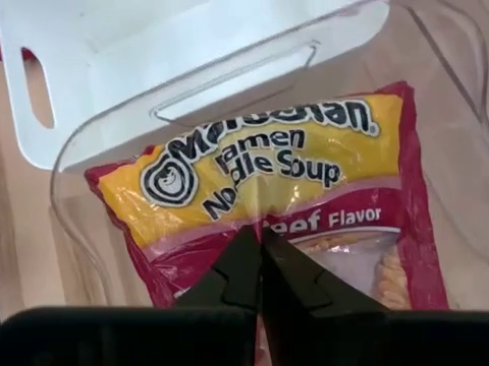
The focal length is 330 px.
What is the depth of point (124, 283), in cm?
23.0
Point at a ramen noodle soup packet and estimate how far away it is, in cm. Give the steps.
Position in the image: (305, 171)
Opposite edges: (126, 242), (426, 194)
Apparent size = √((426 − 126)² + (242 − 194)²) = 304 px
Actual size ≈ 10.9 cm
Distance from the camera = focal length × actual size / apparent size = 330 × 10.9 / 304 = 11.8 cm
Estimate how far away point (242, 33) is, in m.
0.25
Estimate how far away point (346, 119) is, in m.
0.11
